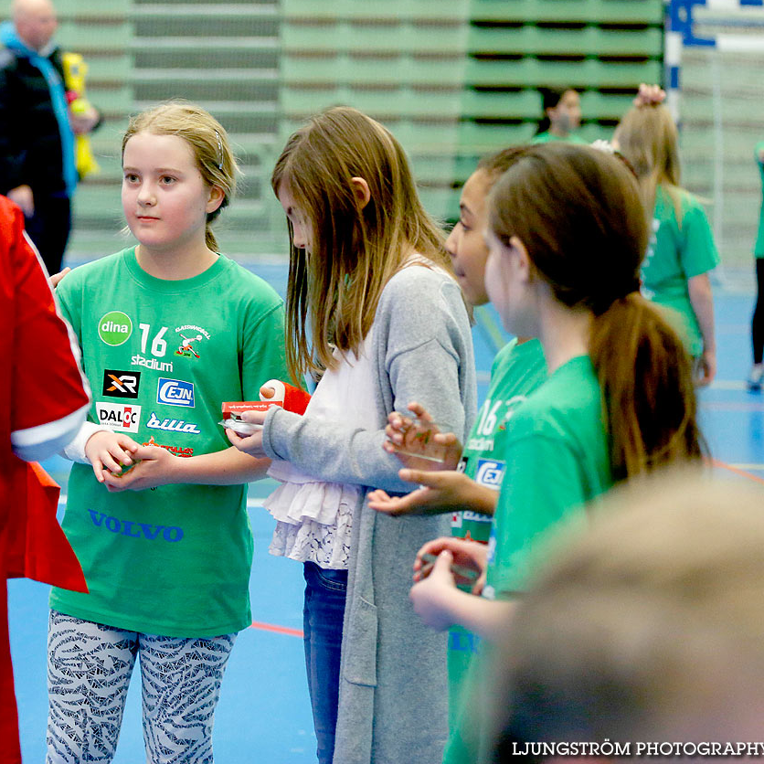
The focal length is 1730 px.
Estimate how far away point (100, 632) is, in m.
2.86
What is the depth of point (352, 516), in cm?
276.7
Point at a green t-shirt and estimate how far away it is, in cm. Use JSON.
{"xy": [176, 408], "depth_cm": 289.7}
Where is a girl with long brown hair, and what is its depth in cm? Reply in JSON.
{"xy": [673, 228], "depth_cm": 485.2}
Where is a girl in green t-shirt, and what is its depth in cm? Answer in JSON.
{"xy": [586, 366], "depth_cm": 234.9}
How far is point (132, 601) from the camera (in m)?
2.84
